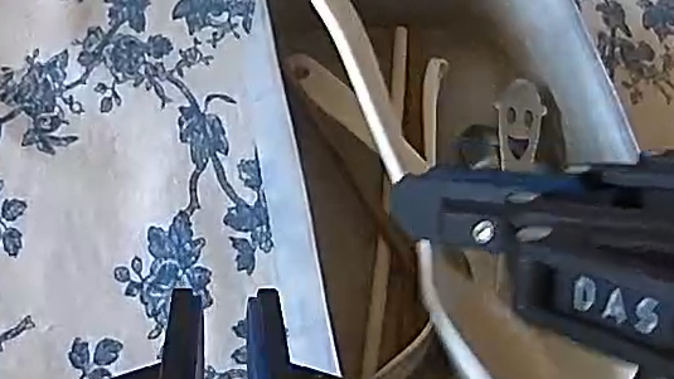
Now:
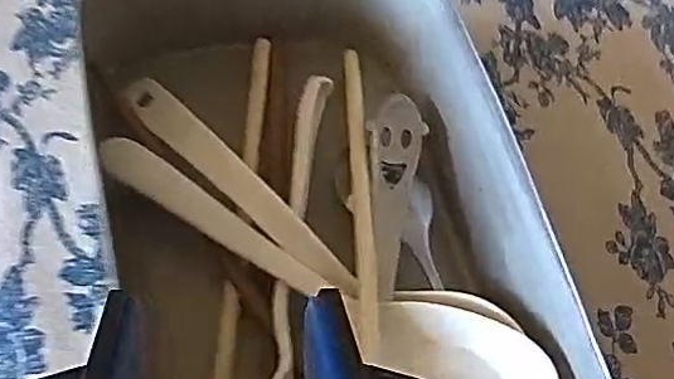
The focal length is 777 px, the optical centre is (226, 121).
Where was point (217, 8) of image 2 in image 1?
out of view
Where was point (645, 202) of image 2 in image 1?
out of view
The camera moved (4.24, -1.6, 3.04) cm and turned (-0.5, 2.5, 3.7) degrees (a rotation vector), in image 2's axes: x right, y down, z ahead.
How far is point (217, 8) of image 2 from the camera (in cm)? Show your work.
Match in image 1: out of view, so can't triangulate
Depth: about 27.5 cm
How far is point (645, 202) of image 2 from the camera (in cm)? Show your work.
Match in image 1: out of view, so can't triangulate
Depth: about 27.9 cm
